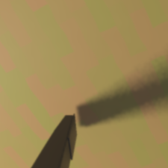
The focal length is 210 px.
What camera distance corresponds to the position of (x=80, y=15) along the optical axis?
0.101 meters

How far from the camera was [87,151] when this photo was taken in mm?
139

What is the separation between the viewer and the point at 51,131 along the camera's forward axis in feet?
0.438

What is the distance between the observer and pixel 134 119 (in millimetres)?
125

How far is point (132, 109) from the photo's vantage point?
0.401ft
